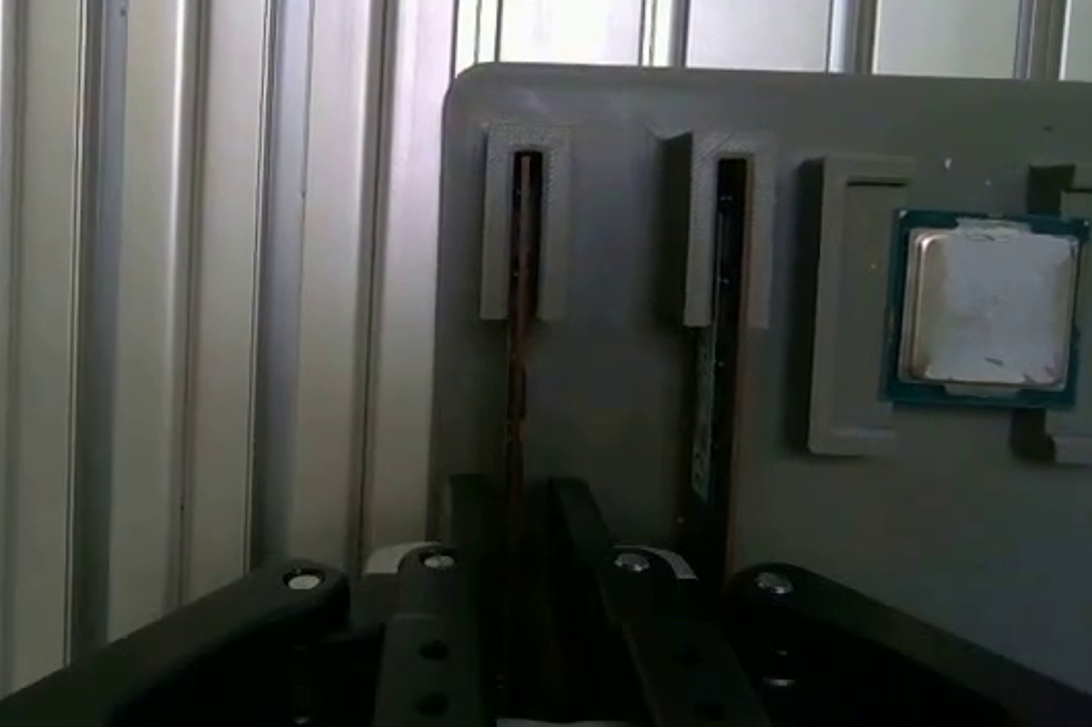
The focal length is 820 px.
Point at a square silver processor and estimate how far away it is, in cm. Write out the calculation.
Position in the image: (990, 285)
Endpoints: (905, 297), (1072, 311)
Apparent span = √((1072 − 905)² + (311 − 297)²) = 168 px
Actual span ≈ 3.2 cm
Distance = focal length × actual span / apparent span = 820 × 3.2 / 168 = 15.6 cm
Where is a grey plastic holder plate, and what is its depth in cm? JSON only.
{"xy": [973, 520], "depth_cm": 16.6}
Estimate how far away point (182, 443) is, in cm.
17.7
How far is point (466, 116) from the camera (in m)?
0.166
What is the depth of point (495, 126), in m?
0.156
